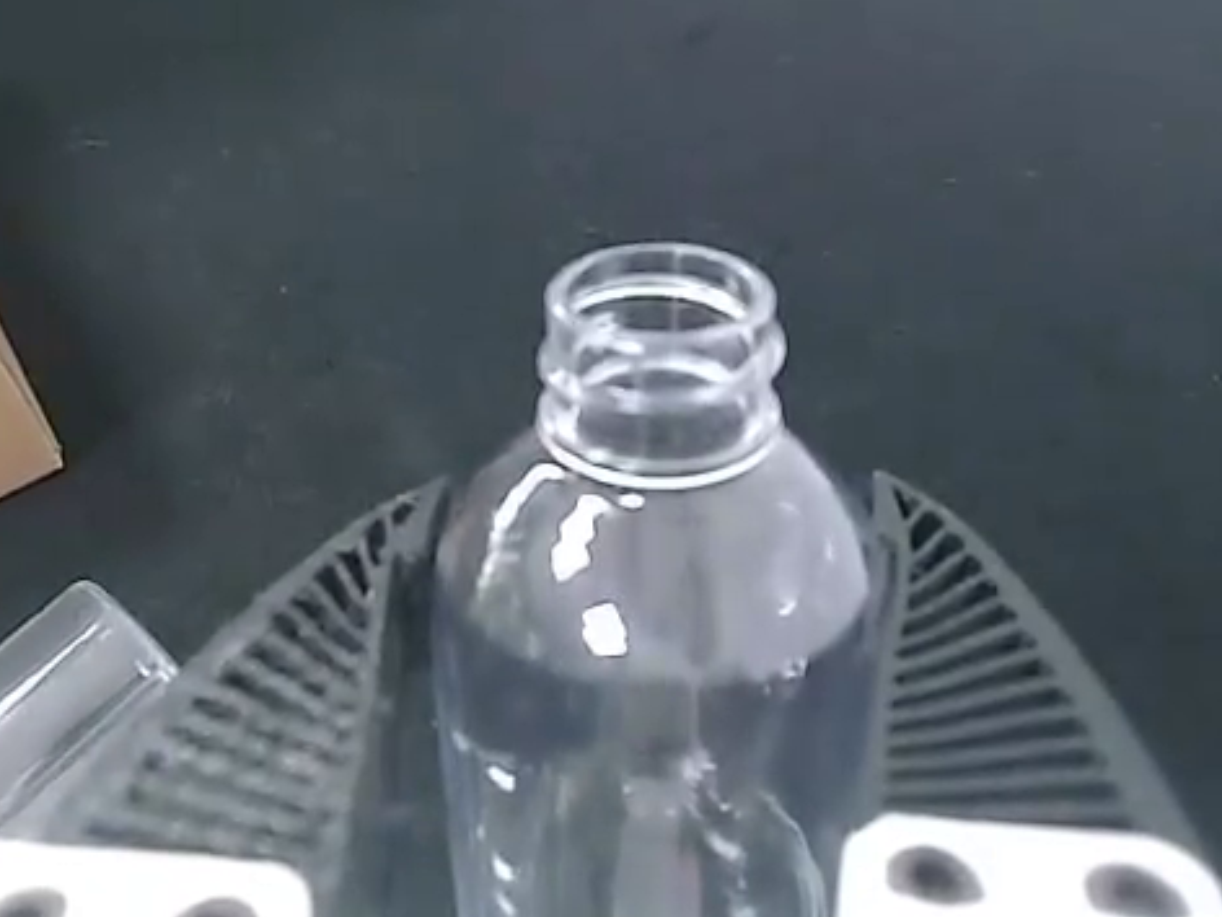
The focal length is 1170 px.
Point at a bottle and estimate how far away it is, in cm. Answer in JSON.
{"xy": [656, 648], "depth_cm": 10.2}
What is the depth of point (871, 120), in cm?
34.1
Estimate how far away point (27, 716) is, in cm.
22.8
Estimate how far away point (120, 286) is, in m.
0.308
